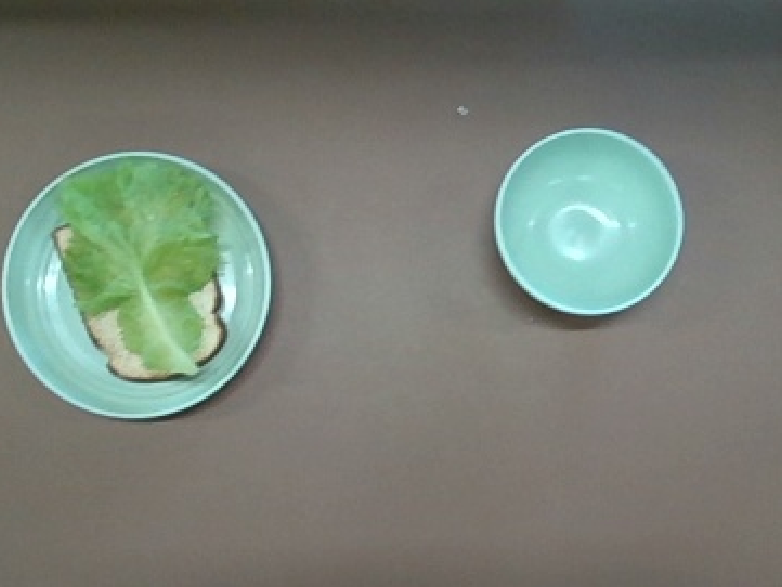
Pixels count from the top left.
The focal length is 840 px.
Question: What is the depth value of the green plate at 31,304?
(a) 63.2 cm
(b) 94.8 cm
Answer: (a)

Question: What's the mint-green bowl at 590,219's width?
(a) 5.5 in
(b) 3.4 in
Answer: (a)

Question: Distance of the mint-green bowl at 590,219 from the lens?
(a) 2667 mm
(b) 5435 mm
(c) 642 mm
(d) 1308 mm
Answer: (c)

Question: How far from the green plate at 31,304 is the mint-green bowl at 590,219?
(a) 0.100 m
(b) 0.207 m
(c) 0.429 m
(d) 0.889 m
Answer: (c)

